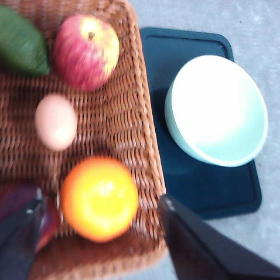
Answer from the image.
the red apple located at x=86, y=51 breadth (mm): 67
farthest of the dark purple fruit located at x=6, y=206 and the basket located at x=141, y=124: basket
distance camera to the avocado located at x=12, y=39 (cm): 25.9
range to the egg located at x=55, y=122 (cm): 26.8
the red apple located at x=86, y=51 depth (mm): 261
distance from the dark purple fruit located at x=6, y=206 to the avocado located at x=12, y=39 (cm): 15.7
